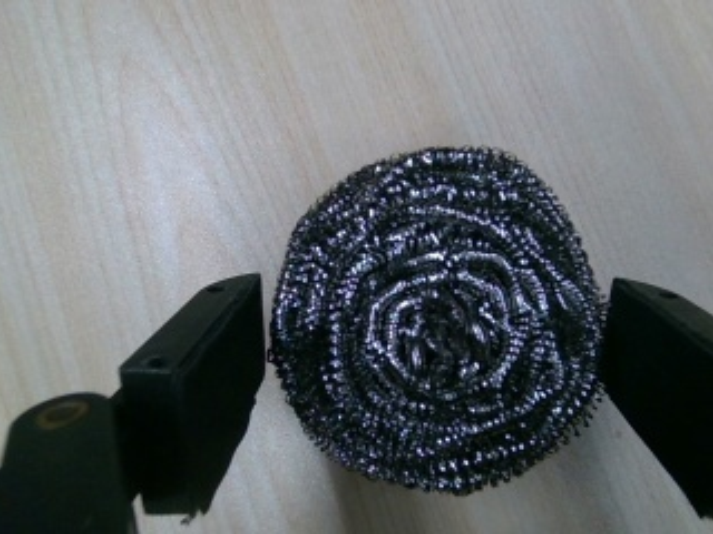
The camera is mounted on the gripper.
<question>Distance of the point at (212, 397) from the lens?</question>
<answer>It's about 7.0 centimetres away.</answer>
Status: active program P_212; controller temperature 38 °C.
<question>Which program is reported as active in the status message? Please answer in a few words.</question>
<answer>Program P_212</answer>
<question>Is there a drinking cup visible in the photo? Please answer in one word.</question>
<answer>No</answer>
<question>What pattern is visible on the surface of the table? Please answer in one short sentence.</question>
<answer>The table surface has a light wood-grain pattern.</answer>
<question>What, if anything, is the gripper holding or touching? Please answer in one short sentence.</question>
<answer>The right finger appears to be touching a round metal scourer, while there is a visible gap beside the left finger.</answer>
